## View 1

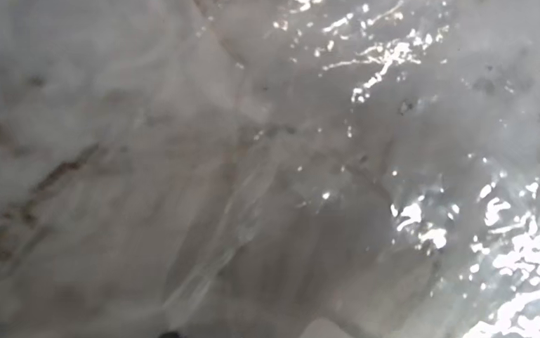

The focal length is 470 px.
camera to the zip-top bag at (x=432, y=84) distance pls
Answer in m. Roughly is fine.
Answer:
0.12
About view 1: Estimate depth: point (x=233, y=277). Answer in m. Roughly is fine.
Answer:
0.12
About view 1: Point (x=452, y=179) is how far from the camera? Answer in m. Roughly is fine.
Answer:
0.12
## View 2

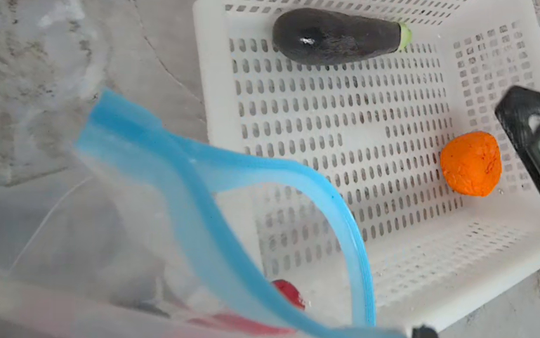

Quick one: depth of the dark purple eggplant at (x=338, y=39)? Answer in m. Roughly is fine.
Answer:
0.38
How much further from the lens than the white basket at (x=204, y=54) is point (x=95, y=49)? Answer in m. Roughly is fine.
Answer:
0.08
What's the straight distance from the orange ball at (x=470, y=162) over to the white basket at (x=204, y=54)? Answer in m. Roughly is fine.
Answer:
0.29
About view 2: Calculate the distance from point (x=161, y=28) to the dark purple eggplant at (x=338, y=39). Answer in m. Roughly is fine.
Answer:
0.13
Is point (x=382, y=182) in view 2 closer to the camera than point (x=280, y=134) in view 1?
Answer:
no
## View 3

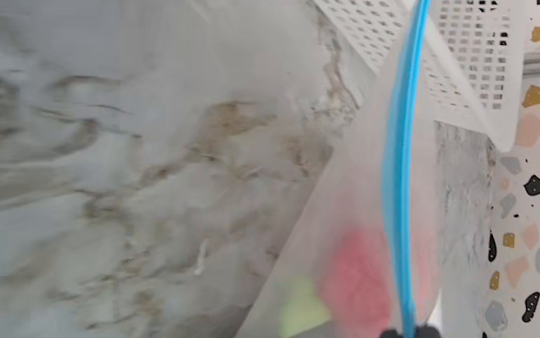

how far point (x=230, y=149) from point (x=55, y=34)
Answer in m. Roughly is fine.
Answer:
0.11
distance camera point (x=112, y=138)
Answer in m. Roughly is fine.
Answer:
0.26
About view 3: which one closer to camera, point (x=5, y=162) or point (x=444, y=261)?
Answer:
point (x=5, y=162)
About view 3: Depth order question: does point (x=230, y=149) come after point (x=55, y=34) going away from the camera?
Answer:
yes
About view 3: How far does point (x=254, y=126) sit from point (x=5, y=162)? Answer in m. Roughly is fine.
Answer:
0.13
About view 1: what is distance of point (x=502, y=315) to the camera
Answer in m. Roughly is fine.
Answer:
0.13
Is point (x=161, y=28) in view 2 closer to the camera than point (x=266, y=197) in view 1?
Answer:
no
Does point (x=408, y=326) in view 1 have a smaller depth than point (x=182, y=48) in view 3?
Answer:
yes
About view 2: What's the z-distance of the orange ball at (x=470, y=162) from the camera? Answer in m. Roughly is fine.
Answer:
0.44
